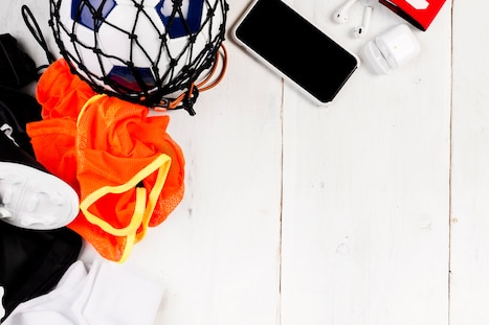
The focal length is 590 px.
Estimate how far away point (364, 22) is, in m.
0.775
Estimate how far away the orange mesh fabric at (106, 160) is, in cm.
71.5
